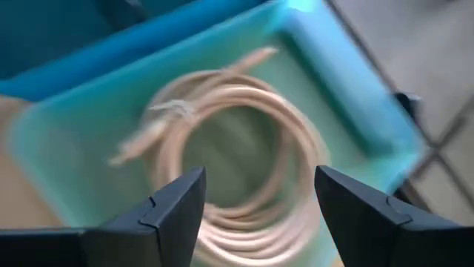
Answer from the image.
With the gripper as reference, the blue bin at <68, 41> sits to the left.
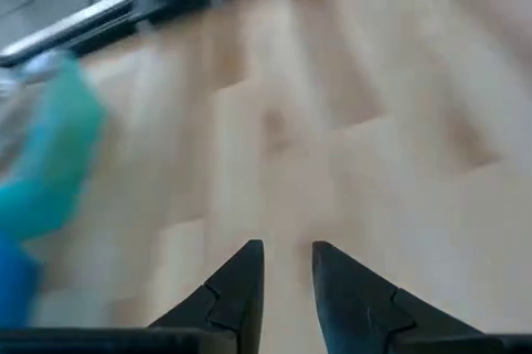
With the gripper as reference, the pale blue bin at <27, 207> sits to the left.
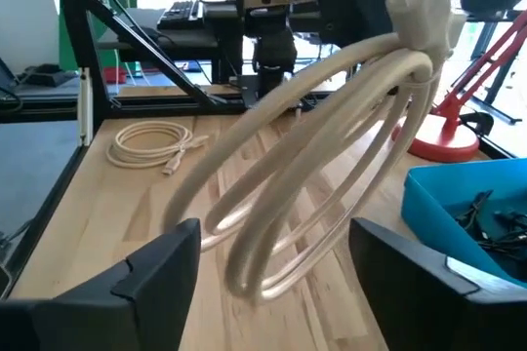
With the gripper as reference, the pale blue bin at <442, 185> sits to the right.
